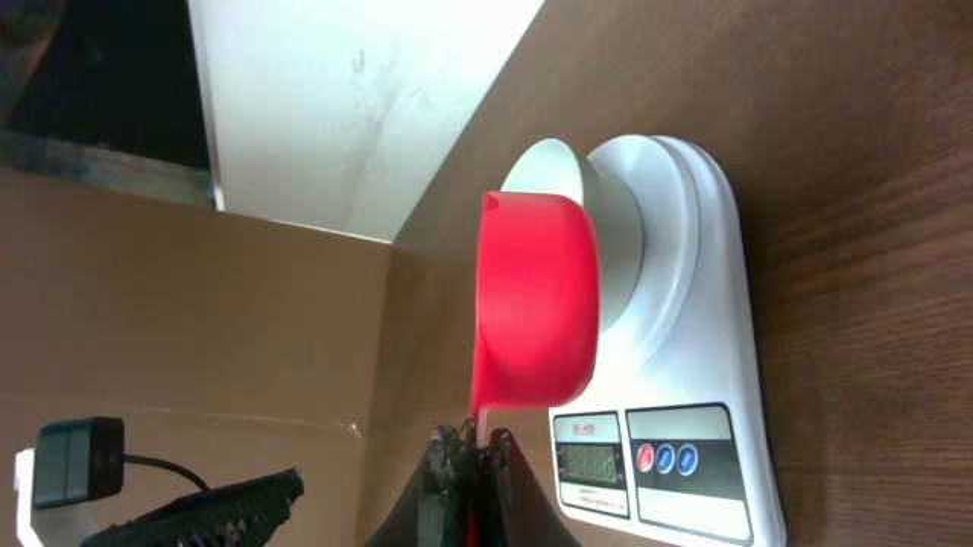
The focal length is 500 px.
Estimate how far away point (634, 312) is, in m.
0.247
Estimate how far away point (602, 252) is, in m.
0.230
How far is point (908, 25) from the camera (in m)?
0.190
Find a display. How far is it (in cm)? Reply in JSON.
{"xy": [589, 461], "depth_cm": 29.1}
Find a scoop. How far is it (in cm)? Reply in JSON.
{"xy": [535, 341], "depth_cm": 10.4}
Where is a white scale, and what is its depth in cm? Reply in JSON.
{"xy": [663, 476], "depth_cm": 23.6}
